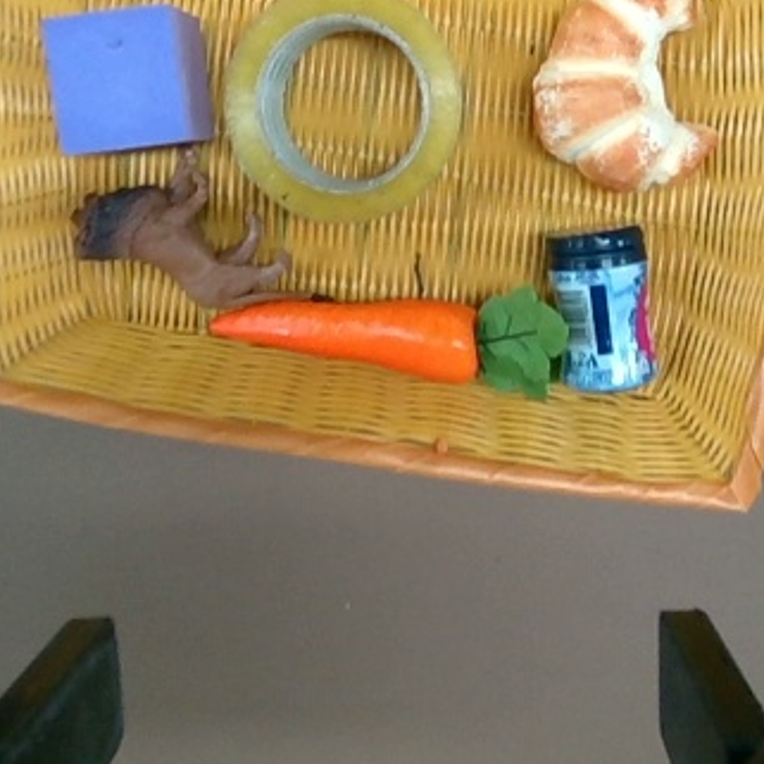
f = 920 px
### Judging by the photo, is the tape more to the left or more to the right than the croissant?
Left

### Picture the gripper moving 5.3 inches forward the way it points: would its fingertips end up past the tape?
No

